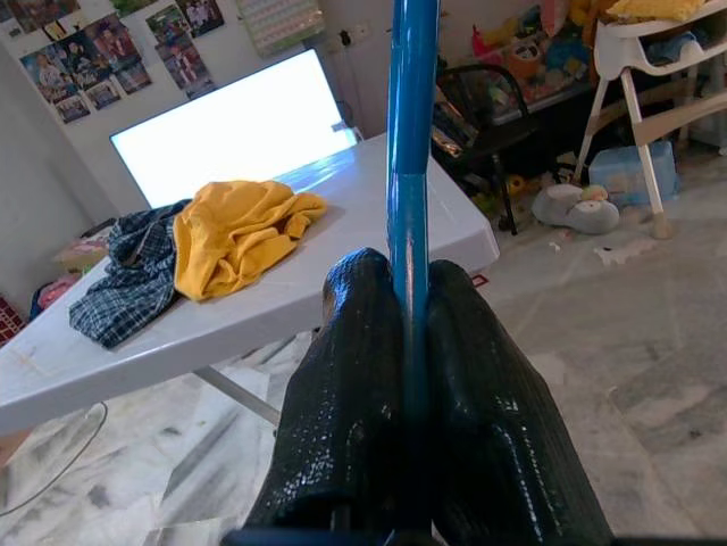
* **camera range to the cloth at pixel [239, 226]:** 633 mm
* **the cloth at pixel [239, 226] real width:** 165 mm
